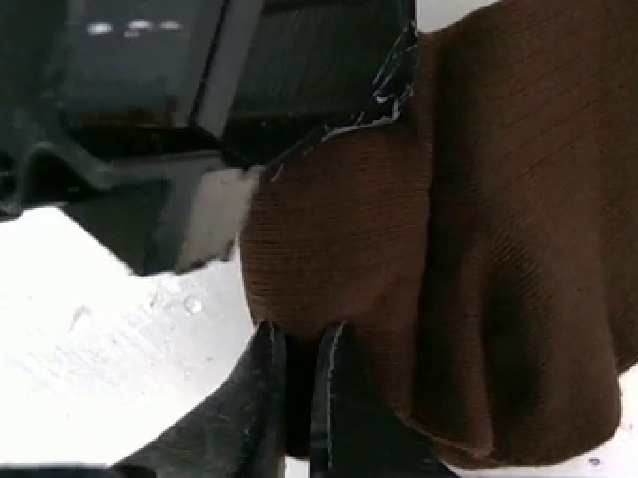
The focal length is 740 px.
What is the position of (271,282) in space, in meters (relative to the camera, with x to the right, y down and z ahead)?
(-0.009, 0.008, 0.140)

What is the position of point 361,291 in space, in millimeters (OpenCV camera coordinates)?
(8, 10, 141)

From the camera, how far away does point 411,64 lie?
5.48 inches

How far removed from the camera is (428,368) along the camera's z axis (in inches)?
5.91

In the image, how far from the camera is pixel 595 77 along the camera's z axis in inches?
6.00

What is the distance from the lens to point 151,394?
0.544ft

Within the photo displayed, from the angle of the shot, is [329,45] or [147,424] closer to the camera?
[329,45]

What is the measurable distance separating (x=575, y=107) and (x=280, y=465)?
10.2 cm

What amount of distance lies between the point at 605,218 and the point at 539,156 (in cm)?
2.1

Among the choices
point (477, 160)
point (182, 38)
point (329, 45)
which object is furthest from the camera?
point (477, 160)

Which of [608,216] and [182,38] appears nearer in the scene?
[182,38]

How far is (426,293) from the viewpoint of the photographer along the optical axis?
0.492ft

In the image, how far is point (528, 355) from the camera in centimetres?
14.7

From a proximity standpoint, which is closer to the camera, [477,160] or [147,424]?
[477,160]

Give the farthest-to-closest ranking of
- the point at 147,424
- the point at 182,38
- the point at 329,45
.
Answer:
the point at 147,424 → the point at 329,45 → the point at 182,38

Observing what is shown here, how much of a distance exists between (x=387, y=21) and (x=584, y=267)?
0.067 m

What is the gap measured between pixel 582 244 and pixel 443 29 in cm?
5.3

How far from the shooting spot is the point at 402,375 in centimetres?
14.9

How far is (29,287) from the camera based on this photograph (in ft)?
0.539

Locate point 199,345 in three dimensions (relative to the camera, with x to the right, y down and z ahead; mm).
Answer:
(-26, 24, 165)

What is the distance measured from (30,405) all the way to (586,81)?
140mm

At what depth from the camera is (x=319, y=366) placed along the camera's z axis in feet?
0.381
